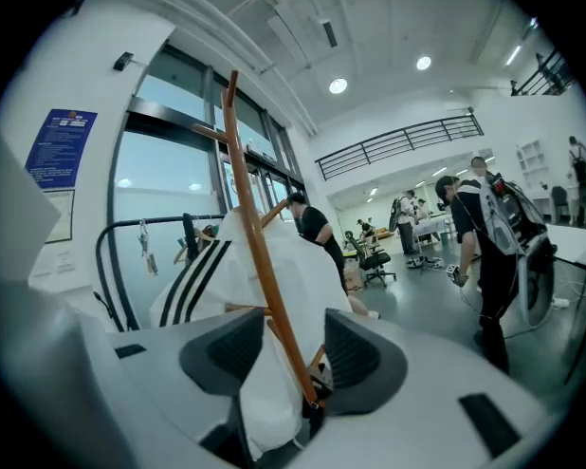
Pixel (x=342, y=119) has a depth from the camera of 3.71 metres.
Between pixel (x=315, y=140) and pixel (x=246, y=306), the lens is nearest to pixel (x=246, y=306).
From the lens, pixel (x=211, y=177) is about 1.27 metres away.
